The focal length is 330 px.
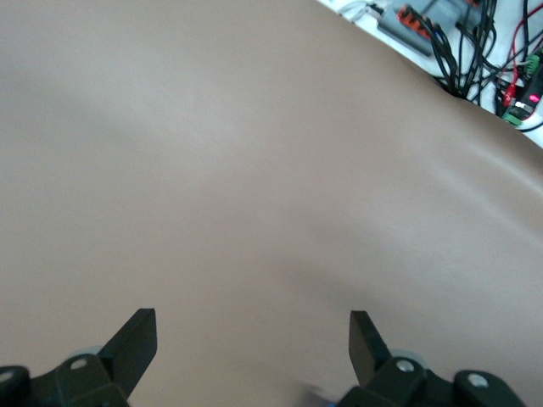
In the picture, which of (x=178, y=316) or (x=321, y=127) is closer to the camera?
(x=321, y=127)

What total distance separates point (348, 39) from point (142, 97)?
12.24 inches

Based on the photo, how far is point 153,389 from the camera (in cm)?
54.1

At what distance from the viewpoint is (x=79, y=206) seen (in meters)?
0.505

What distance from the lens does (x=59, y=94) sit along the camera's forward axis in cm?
48.5

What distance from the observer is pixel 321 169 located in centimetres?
49.6

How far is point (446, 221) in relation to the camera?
50.7cm

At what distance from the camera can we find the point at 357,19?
1.502 ft

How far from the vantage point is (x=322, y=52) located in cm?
47.1

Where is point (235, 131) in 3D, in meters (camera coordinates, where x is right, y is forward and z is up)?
(-0.057, 0.489, 0.113)

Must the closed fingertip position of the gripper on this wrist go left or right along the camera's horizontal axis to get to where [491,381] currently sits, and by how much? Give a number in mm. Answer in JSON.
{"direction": "right", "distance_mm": 73}

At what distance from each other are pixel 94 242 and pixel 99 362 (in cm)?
46.3

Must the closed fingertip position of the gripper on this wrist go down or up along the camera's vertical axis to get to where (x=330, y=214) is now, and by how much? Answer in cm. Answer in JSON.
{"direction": "up", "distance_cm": 5.2}

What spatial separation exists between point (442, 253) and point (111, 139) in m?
0.539

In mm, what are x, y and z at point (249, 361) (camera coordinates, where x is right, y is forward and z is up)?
(-41, 534, -252)

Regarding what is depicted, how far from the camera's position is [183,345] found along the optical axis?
53.2 centimetres

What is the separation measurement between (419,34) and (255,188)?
31.3 cm

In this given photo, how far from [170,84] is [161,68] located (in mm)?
26

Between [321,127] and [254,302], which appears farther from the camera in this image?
[254,302]

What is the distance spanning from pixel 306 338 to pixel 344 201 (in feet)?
0.753

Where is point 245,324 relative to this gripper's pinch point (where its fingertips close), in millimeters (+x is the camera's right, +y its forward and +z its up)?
(-35, 363, -126)

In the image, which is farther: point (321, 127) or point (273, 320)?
point (273, 320)

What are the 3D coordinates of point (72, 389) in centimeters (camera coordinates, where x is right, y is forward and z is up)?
(-5.7, 9.2, -5.2)

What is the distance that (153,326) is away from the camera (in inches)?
5.87

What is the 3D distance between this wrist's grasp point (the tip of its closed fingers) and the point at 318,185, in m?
0.357
